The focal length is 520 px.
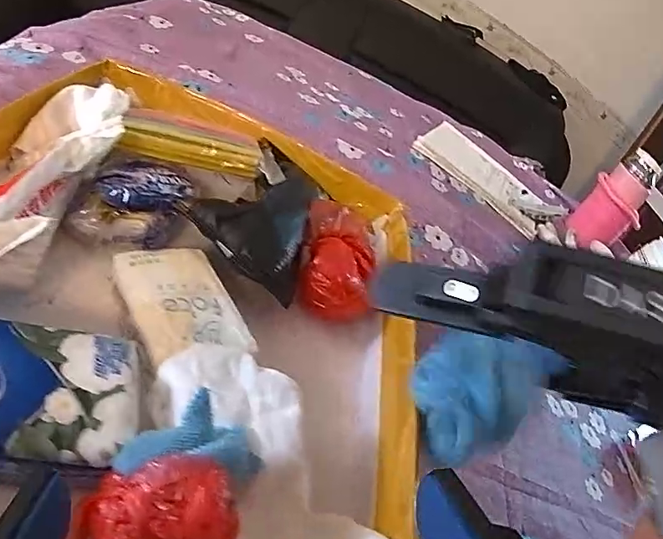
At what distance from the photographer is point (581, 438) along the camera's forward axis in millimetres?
349

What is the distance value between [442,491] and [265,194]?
0.643 feet

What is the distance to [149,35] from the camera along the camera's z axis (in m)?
0.49

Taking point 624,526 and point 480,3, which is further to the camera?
point 480,3

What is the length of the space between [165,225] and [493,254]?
351mm

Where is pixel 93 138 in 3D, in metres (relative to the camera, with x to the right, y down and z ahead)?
(-0.108, -0.064, 0.216)

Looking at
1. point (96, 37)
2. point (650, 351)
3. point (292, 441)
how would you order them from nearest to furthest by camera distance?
1. point (650, 351)
2. point (292, 441)
3. point (96, 37)

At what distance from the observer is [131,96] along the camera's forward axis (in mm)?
316

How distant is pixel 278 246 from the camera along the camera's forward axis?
25.4 centimetres

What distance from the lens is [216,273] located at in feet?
0.84

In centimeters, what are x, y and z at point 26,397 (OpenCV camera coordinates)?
(-9.2, 3.7, 13.2)

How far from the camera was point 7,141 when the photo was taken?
22.7cm

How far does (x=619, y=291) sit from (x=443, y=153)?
0.56m

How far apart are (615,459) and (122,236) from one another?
0.40 meters

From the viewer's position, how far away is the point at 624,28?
1.63 m

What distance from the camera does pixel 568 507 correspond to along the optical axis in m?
0.28

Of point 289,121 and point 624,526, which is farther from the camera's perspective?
point 289,121

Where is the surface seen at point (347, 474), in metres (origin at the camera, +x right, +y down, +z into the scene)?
(0.009, 0.087, 0.210)

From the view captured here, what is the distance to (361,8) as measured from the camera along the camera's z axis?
149.6 centimetres

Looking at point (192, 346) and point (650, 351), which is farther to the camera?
point (192, 346)

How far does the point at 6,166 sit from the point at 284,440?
0.666 ft

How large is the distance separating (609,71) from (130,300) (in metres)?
2.11

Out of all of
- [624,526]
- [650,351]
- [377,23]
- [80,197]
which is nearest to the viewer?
[650,351]
